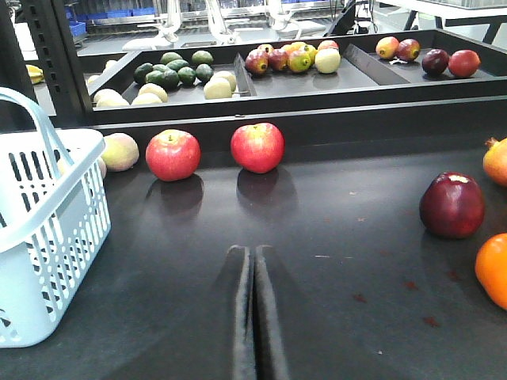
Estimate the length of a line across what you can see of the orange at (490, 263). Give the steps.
Physical size ≈ 6.4 cm
Edge pixels: (490, 237), (490, 298)
Size in pixels = 298 - 237 = 61 px
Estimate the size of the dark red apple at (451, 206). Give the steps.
Physical size ≈ 8.5 cm
Edge pixels: (451, 172), (451, 237)
Size in pixels = 237 - 172 = 65 px
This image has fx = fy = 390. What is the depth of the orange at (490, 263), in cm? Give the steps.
Distance from the camera = focal length × physical size / size in pixels = 390 × 6.4 / 61 = 40.9 cm
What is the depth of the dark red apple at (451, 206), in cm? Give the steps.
Distance from the camera = focal length × physical size / size in pixels = 390 × 8.5 / 65 = 51.0 cm
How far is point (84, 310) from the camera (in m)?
0.462
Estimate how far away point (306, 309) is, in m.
0.084
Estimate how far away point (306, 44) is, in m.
1.435
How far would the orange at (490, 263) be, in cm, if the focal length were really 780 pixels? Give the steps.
Distance from the camera = focal length × physical size / size in pixels = 780 × 6.4 / 61 = 81.8 cm
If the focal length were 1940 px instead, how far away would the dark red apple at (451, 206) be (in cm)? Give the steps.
Distance from the camera = focal length × physical size / size in pixels = 1940 × 8.5 / 65 = 253.7 cm
